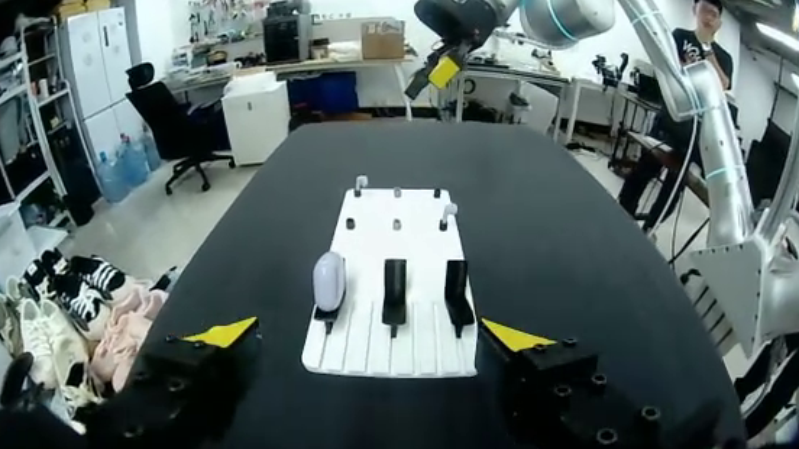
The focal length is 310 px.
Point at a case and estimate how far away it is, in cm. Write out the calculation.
Position in the image: (326, 278)
Opposite edges: (329, 251), (329, 312)
Span in pixels = 312 - 251 = 61 px
Physical span ~ 5.5 cm
Depth = focal length * physical span / span in pixels = 310 * 5.5 / 61 = 28.0 cm
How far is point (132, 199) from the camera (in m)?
2.118
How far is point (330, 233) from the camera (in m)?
0.405
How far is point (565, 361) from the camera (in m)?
0.062
